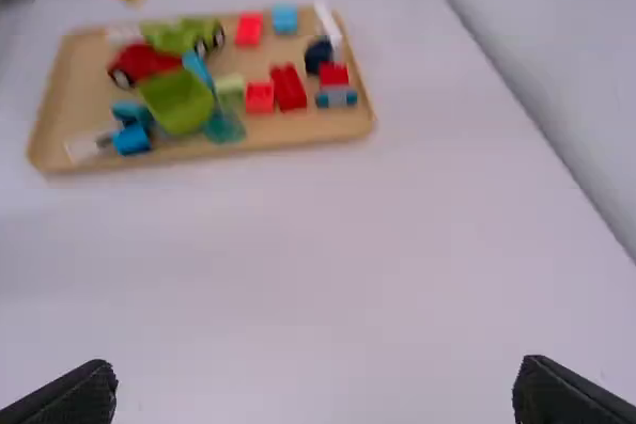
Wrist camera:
Prompt: Tell me whether the jaws would still fall short of the red block at (289, 89) once pushed 0.6 m along their axis.
Response: nope

Prompt: Would you say the green block at (179, 101) is left or right of the gripper?
Response: left

Prompt: Tell me if the tool tip is pointed at the red block at (289, 89) with no more than 0.02 m of miss.
Response: nope

Prompt: how far in front of the tool tip is the green block at (179, 101), along the approach
In m, please. Just the number.
Response: 0.413

